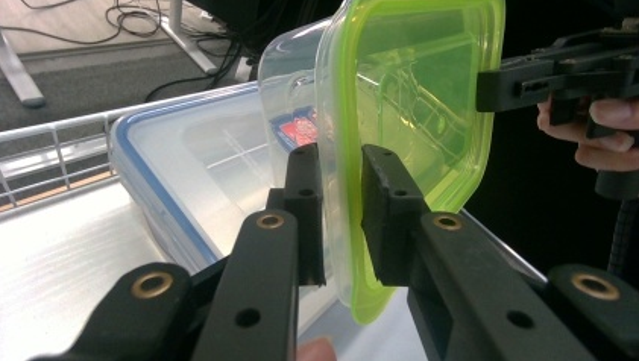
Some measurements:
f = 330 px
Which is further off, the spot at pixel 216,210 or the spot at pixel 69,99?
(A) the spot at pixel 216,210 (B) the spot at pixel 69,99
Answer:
(B) the spot at pixel 69,99
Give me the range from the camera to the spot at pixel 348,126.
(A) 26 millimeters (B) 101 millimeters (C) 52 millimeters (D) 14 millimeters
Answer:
(B) 101 millimeters
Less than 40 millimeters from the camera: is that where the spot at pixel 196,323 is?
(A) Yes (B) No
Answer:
(B) No
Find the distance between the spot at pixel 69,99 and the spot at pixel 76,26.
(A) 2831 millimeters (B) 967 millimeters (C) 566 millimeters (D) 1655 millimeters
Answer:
(C) 566 millimeters
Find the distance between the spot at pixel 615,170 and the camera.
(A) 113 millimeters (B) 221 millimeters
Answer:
(B) 221 millimeters
